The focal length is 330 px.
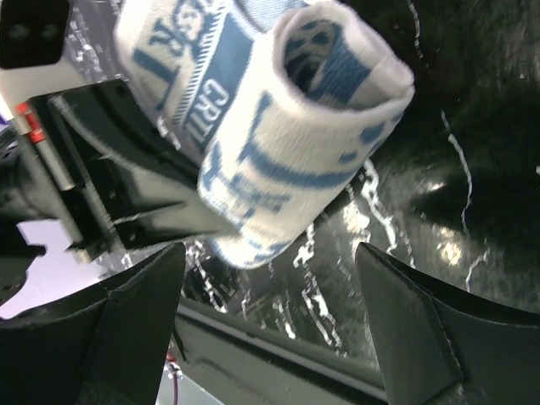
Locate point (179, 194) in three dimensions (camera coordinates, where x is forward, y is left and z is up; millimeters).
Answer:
(190, 52, 5)

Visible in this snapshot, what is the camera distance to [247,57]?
183 millimetres

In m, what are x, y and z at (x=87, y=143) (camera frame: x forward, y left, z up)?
(0.184, 0.101, 0.033)

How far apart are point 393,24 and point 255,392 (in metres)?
0.362

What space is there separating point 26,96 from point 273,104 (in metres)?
0.155

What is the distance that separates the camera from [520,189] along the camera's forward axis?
12.0cm

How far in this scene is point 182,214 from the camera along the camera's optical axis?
19.8 centimetres

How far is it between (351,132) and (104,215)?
152 millimetres

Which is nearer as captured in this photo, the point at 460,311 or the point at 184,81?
the point at 460,311

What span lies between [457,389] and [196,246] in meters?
0.292

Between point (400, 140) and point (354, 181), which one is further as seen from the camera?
point (354, 181)

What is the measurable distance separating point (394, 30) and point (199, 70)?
0.403ft

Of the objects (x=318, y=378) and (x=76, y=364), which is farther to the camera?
(x=318, y=378)

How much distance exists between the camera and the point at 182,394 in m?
0.591

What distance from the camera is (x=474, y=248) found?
140 millimetres

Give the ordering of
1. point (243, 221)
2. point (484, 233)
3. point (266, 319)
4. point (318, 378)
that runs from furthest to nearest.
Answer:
point (266, 319) > point (318, 378) > point (243, 221) > point (484, 233)

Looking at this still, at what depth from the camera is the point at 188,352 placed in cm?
47.9

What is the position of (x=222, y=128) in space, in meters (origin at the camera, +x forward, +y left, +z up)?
(0.142, 0.020, 0.031)

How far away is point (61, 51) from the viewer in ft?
0.663

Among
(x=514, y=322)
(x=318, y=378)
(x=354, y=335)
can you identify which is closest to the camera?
(x=514, y=322)

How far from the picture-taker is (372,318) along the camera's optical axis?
0.408ft

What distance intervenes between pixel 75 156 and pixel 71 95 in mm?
32

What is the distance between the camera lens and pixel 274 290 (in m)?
0.262
